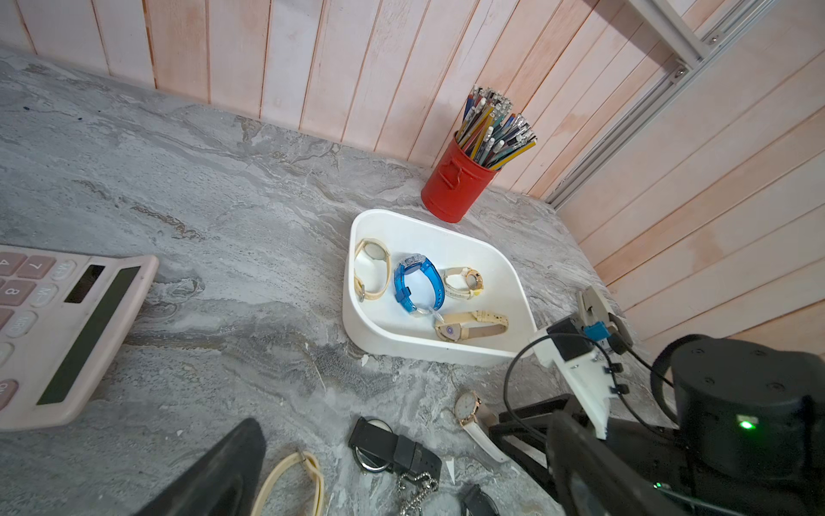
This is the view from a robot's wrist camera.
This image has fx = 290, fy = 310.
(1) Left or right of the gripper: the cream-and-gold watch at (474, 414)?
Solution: Right
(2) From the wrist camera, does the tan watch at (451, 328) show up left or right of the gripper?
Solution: Right
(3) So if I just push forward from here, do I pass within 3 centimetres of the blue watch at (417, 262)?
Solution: No
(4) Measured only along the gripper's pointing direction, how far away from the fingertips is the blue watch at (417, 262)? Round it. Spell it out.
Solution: Twenty-seven centimetres
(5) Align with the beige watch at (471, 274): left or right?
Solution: Right
